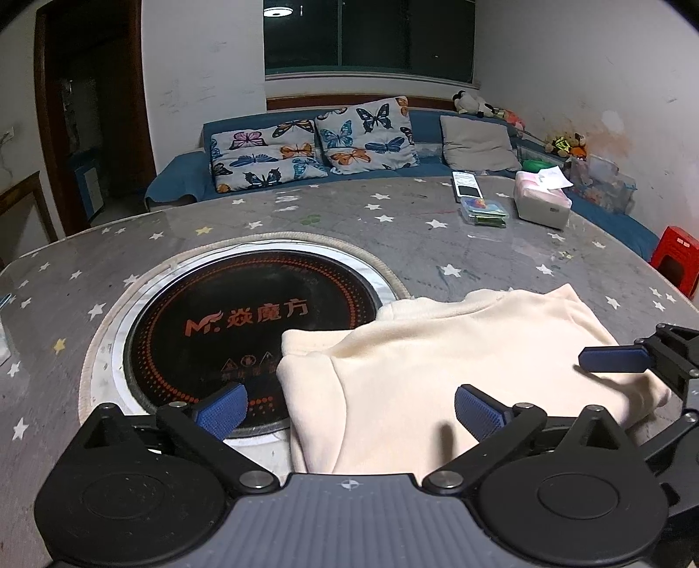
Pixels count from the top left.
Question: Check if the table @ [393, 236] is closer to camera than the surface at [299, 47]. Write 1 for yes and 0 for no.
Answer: 1

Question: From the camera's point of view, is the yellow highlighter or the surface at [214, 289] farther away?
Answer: not in this picture

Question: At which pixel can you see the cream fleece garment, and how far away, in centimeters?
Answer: [459, 363], 20.3 cm

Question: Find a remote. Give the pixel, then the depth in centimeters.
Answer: [465, 184], 53.8 cm

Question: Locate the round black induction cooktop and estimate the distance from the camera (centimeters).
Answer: [245, 332], 26.0 cm

